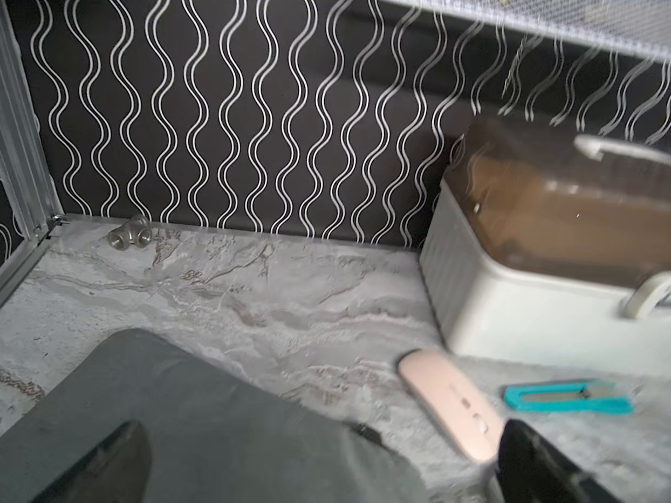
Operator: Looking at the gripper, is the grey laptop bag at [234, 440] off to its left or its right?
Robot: Left.
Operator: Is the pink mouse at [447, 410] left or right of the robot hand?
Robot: Right.
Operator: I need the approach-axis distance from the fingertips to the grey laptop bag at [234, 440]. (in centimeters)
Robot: 12.2cm.
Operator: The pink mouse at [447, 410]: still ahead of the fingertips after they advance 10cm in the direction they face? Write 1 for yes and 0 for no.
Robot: 1
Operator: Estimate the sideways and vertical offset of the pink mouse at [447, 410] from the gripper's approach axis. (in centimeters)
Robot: Right 11.8cm / down 20.8cm.
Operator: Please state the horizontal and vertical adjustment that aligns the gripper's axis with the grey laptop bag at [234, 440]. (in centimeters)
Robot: Left 7.1cm / down 15.9cm.
